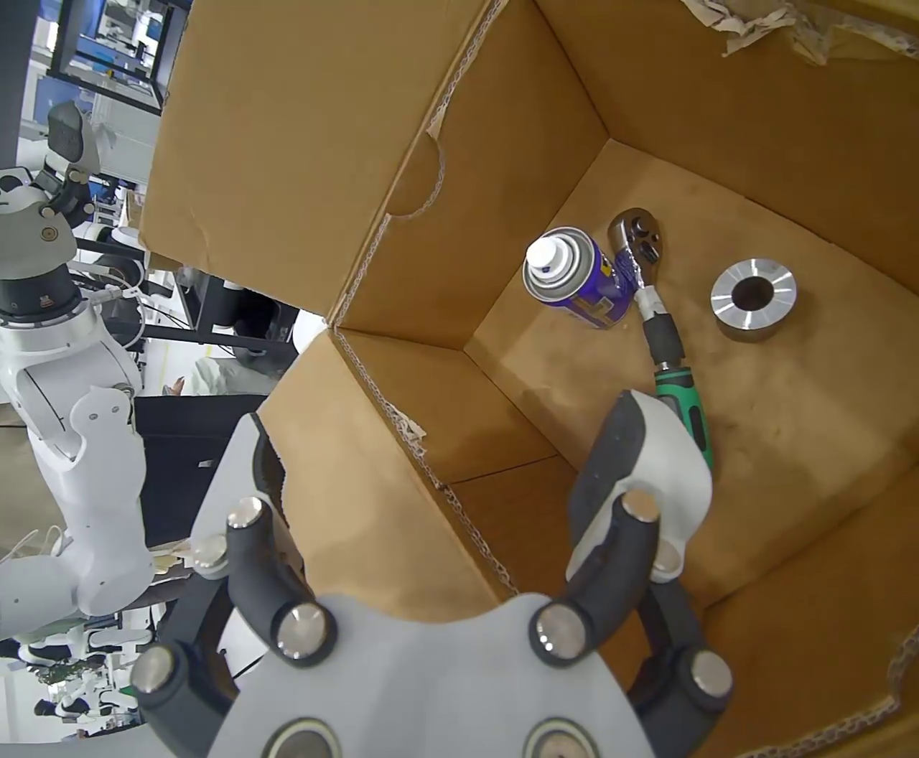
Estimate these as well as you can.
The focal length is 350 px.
Q1. I'm about to grab the spray can. How wide is it?
A1. About 4.0 centimetres

Q2. How far is it from the box at (371, 174) over to the spray can at (566, 269)?
A2. About 13.0 centimetres

